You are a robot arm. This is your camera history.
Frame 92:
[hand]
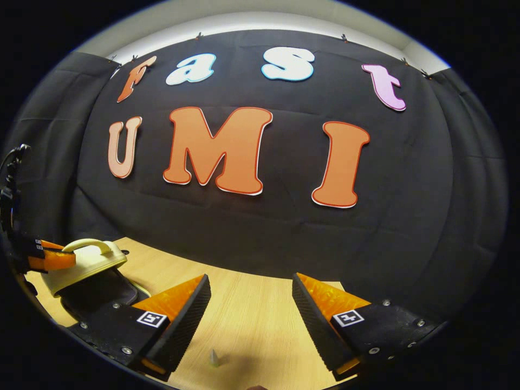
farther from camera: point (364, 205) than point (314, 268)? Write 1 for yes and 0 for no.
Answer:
0
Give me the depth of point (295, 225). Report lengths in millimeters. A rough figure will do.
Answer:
approx. 525 mm
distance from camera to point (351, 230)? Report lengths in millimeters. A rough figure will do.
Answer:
approx. 502 mm
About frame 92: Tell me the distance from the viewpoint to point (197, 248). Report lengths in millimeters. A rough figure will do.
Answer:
approx. 599 mm
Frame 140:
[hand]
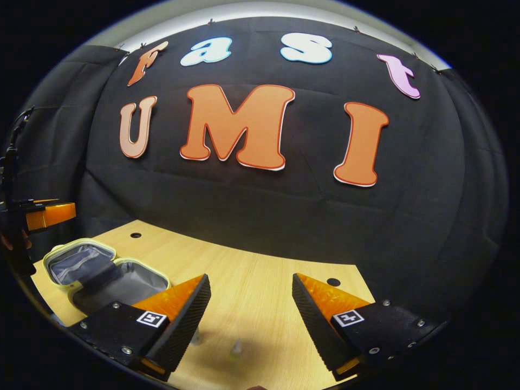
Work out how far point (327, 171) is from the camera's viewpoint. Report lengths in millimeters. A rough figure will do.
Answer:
approx. 479 mm
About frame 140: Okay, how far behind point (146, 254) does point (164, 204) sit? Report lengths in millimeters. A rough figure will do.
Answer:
approx. 130 mm
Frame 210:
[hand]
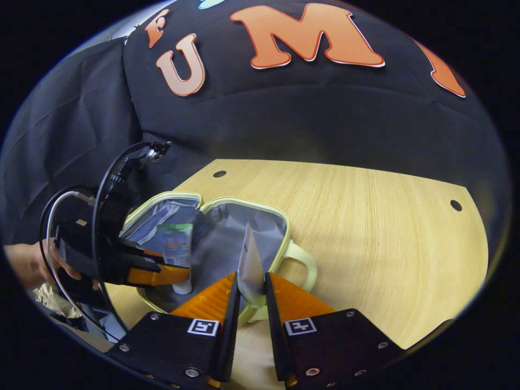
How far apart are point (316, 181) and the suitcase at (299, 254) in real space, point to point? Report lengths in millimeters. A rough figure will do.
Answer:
approx. 292 mm
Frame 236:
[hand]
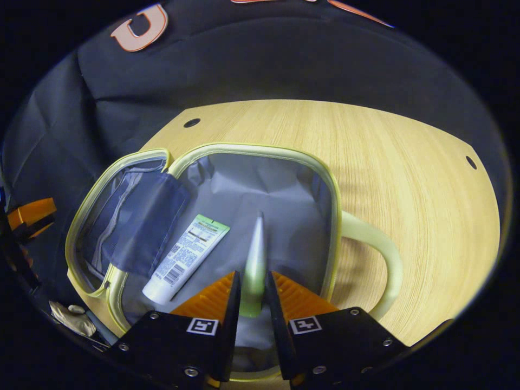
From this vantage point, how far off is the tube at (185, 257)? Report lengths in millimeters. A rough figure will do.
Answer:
approx. 180 mm
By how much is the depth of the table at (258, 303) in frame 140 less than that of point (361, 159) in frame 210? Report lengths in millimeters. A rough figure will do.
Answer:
67 mm
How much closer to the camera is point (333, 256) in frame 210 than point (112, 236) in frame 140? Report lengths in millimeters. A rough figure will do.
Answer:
225 mm
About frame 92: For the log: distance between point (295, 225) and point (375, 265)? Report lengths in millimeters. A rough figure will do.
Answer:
approx. 396 mm
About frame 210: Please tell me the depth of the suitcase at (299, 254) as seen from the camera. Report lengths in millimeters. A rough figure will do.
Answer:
approx. 260 mm
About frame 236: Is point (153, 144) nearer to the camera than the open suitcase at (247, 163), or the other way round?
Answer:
the open suitcase at (247, 163)
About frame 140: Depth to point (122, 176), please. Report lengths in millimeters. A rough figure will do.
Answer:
approx. 610 mm
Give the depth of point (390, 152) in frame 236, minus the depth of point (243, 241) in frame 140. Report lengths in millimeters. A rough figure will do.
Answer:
-364 mm
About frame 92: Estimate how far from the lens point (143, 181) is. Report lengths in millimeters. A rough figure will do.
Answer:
approx. 557 mm
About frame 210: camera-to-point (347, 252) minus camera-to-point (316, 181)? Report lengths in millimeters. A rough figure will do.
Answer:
approx. -201 mm
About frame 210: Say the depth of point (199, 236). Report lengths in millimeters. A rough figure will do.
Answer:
approx. 340 mm
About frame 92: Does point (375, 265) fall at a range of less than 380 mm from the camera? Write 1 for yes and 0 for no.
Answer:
0
